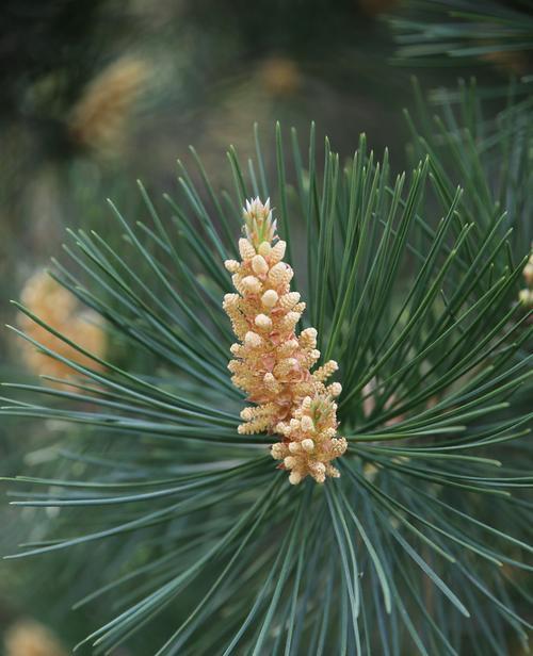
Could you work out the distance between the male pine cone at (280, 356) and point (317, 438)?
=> around 2.2 cm
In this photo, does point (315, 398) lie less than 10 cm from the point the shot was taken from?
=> no
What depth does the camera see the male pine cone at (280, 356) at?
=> around 29.2 cm
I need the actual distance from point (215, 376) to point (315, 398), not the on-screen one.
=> around 3.9 cm
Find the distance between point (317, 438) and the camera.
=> around 29.4 cm
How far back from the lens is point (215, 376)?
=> around 32.2 cm
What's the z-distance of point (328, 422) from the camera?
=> around 29.4 cm
